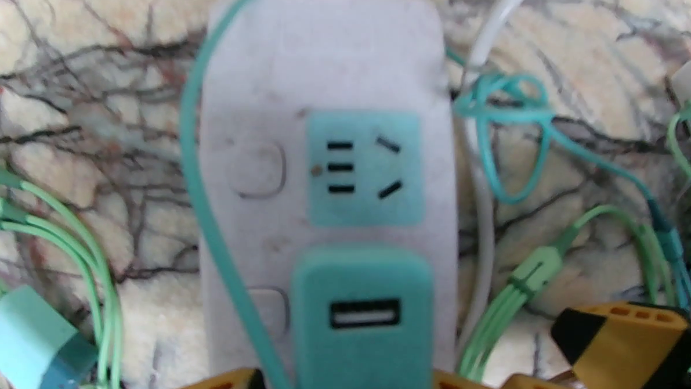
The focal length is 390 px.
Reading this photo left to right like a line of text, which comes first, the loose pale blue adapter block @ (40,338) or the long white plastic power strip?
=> the loose pale blue adapter block
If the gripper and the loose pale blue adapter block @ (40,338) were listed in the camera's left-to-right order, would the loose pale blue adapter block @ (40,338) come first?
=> yes
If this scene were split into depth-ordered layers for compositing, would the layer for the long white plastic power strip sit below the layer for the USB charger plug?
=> yes
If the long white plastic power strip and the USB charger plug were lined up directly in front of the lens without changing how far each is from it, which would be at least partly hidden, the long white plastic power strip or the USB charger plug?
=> the long white plastic power strip
